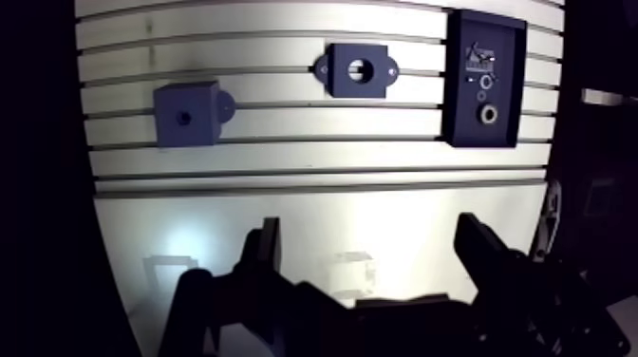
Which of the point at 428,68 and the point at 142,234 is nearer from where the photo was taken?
the point at 428,68

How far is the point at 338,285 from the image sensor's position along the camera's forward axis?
60.6 cm

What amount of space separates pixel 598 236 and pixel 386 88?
2437 mm

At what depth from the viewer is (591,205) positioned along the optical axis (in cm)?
179.2

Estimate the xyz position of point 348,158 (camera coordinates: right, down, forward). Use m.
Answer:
(0.065, -0.036, 0.538)

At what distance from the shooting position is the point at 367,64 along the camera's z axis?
47.1 cm

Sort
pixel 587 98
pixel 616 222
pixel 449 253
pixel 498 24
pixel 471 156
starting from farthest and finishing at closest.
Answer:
pixel 616 222 > pixel 587 98 > pixel 449 253 > pixel 471 156 > pixel 498 24

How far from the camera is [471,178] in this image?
1.870ft

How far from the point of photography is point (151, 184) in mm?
525

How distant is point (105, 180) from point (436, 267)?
22.90 inches

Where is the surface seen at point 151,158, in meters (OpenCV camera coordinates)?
(-0.230, -0.036, 0.510)

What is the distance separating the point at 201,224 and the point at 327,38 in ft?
1.081

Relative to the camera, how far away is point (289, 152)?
1.726 ft

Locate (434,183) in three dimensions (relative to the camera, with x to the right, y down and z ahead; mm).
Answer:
(209, 2, 567)

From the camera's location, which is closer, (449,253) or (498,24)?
(498,24)

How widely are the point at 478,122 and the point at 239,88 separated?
37.1 cm

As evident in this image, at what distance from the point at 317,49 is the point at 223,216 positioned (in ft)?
0.912

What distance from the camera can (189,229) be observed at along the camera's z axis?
1.776ft

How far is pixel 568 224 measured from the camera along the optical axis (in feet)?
5.935

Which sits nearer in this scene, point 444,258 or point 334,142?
point 334,142

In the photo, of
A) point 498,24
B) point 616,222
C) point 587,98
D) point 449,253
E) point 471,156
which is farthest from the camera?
point 616,222

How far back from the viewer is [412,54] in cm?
48.8

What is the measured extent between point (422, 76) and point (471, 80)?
0.077 metres
